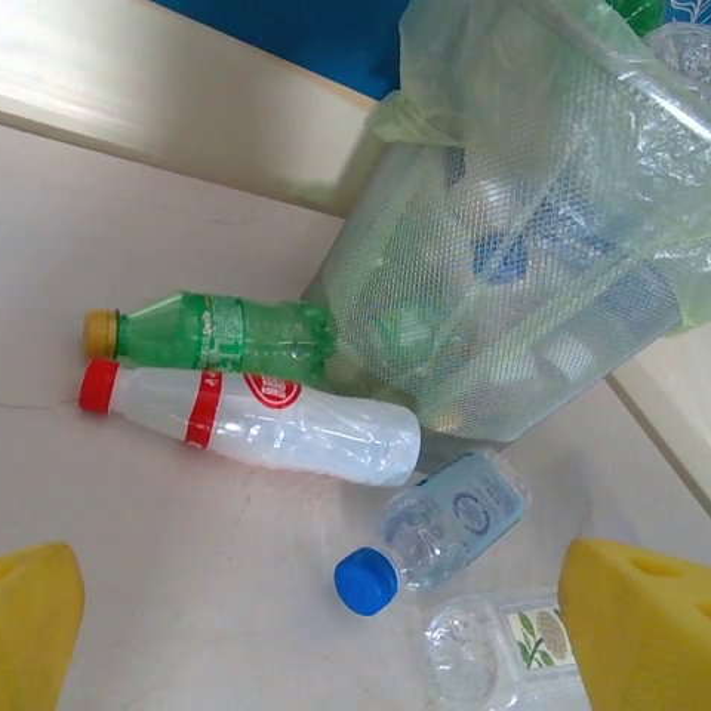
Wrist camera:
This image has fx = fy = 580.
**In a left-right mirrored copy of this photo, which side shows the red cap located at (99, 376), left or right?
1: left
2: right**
2: right

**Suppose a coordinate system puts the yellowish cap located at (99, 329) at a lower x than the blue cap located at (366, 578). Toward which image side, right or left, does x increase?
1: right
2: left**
1: right

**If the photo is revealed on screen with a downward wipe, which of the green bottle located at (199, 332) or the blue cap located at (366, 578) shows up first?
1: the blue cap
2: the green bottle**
2: the green bottle

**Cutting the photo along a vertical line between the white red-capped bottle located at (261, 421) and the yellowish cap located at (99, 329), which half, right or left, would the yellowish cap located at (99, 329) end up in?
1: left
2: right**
1: left

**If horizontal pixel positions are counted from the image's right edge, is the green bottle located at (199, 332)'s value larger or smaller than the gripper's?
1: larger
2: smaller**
1: larger

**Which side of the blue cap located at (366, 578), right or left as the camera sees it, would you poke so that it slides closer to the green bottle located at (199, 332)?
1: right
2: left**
1: right

